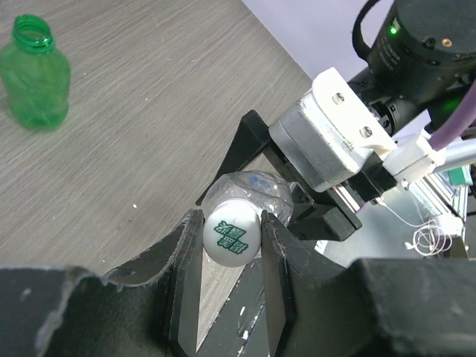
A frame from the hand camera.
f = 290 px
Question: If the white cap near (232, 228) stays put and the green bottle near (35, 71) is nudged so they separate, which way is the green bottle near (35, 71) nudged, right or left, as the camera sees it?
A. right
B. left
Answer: B

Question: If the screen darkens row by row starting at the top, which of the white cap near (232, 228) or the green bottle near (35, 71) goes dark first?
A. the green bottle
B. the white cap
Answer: A

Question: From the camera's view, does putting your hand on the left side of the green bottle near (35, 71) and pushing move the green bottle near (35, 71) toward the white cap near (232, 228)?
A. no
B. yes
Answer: B

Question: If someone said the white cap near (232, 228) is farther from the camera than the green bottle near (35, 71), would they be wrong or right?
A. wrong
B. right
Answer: A

